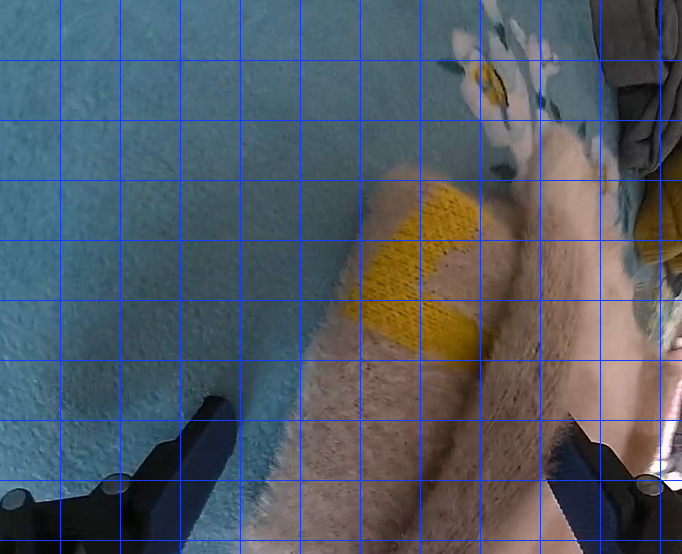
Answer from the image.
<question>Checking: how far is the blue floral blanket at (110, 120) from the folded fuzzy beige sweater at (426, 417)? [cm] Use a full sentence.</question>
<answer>distance from the blue floral blanket at (110, 120) to the folded fuzzy beige sweater at (426, 417) is roughly 11.5 cm</answer>
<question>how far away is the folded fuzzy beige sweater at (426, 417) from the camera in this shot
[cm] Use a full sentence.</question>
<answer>The estimated depth of the folded fuzzy beige sweater at (426, 417) from the camera is 10.4 cm.</answer>
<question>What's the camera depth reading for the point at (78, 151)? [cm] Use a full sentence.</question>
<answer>The z-distance from the camera to the point at (78, 151) is 8.3 cm.</answer>
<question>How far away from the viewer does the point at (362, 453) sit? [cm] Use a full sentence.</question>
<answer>Seen from the camera, the point at (362, 453) lies at a depth of 10.5 cm.</answer>
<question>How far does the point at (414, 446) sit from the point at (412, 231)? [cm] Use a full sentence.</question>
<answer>Between the point at (412, 231) and the point at (414, 446), the distance is 6.0 cm.</answer>
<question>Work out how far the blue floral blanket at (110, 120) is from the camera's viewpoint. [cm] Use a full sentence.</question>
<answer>The distance from the camera to the blue floral blanket at (110, 120) comes out to 8.6 cm.</answer>
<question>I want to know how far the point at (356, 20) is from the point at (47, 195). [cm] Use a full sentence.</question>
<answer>The segment joining the point at (356, 20) and the point at (47, 195) has a length of 11.1 cm.</answer>
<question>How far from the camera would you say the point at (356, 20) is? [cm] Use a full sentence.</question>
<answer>From the look of it, the point at (356, 20) is 12.0 cm from the camera.</answer>
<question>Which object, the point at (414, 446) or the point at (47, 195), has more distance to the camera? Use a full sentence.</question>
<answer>Between the point at (414, 446) and the point at (47, 195), the greater distance from the camera belongs to the point at (414, 446).</answer>
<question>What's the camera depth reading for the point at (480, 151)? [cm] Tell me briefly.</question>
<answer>The camera depth at the point at (480, 151) is 16.7 cm.</answer>
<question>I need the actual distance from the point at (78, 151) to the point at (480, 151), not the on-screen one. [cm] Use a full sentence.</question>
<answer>distance from the point at (78, 151) to the point at (480, 151) is roughly 15.6 cm</answer>
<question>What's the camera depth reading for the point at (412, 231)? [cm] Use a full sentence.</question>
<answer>The image puts the point at (412, 231) at a depth of 11.2 cm.</answer>
